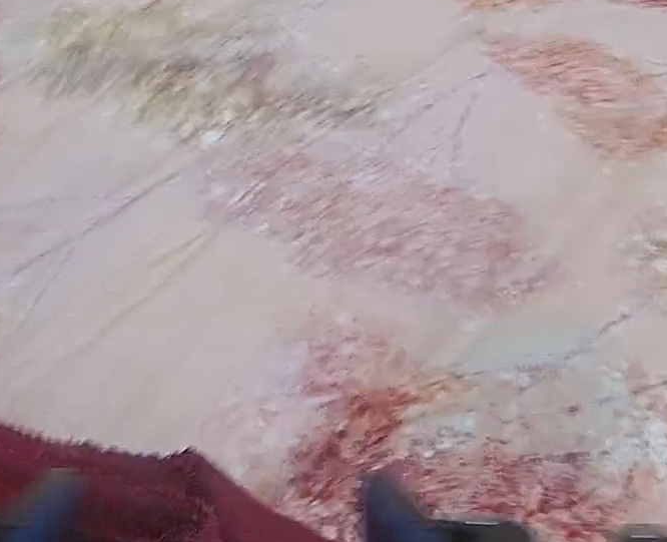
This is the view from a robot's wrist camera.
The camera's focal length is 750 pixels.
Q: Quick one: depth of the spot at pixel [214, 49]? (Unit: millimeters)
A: That's 543 millimeters.
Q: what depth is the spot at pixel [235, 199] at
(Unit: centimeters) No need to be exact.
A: I'd say 39 centimeters.
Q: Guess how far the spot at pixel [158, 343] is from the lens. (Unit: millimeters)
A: 306 millimeters.
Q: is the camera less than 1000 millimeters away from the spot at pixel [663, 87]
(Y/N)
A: Y
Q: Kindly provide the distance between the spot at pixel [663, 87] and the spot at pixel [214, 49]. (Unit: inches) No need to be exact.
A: 13 inches
